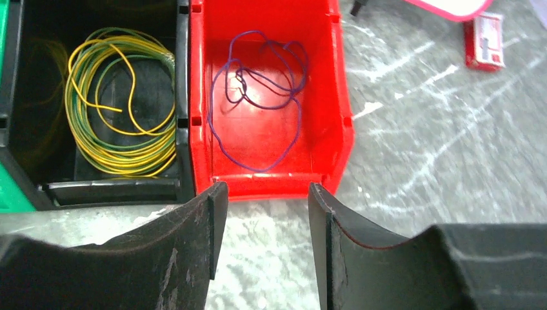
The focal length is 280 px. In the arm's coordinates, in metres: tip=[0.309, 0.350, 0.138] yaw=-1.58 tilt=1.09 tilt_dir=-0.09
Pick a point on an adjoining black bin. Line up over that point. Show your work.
Adjoining black bin: at (50, 25)
Spot straight below the gripper: (255, 197)
Error right in the image ≈ -0.167 m
Error up in the image ≈ 0.132 m
Image right, in the arm's axes = (cos(yaw), sin(yaw)) = (cos(-1.58), sin(-1.58)) = (-0.009, -1.000)
Image up, in the arm's axes = (-sin(yaw), cos(yaw)) = (1.000, -0.009)
Move = error right · image right + error up · image up = -0.167 · (-0.009, -1.000) + 0.132 · (1.000, -0.009) = (0.134, 0.166) m
Target = tip + move = (0.309, 0.350) + (0.134, 0.166) = (0.443, 0.516) m
Distance to move = √(0.134² + 0.166²) = 0.213 m
Lined up before moving (within 0.02 m)? 0.213 ≥ 0.02, so no
